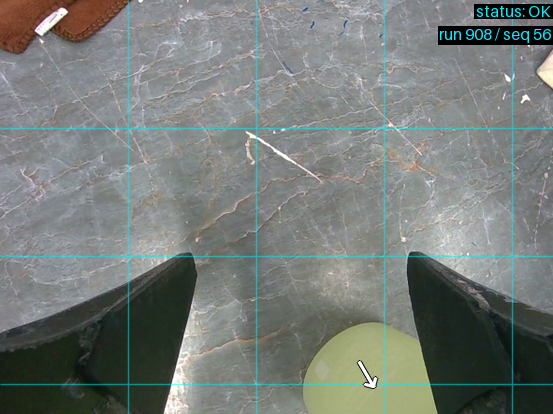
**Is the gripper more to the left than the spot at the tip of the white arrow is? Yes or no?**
Yes.

